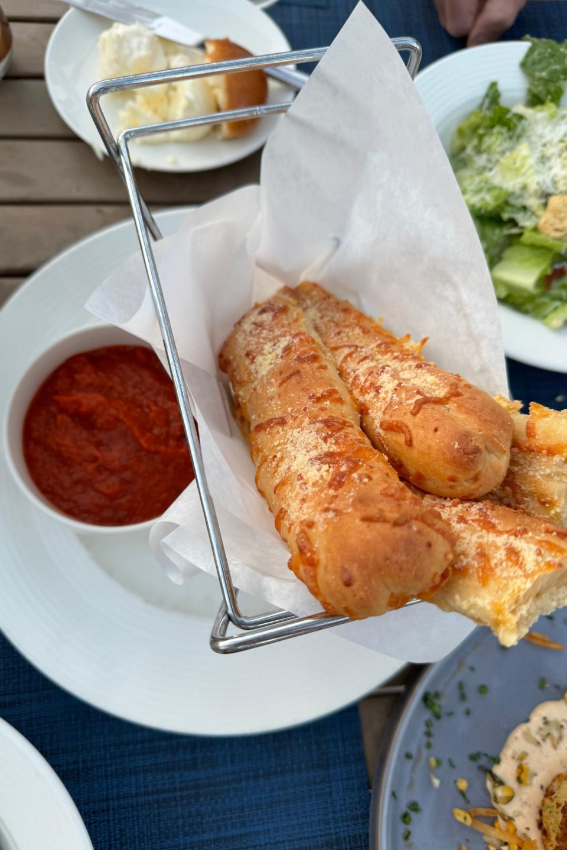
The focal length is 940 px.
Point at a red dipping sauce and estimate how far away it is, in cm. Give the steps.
Position in the image: (108, 437)
Edge pixels: (98, 348), (118, 524)
Span in the image = √((118 - 98)² + (524 - 348)²) = 177 px
Real span ≈ 8.2 cm
Distance = focal length · real span / span in the image = 940 · 8.2 / 177 = 43.5 cm
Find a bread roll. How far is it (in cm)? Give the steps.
Position in the image: (329, 472)
Edge pixels: (247, 315), (398, 605)
Span in the image = √((398 - 247)² + (605 - 315)²) = 327 px
Real span ≈ 11.4 cm
Distance = focal length · real span / span in the image = 940 · 11.4 / 327 = 32.8 cm
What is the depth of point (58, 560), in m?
0.452
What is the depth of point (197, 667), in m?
0.444
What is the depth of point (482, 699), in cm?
46.9
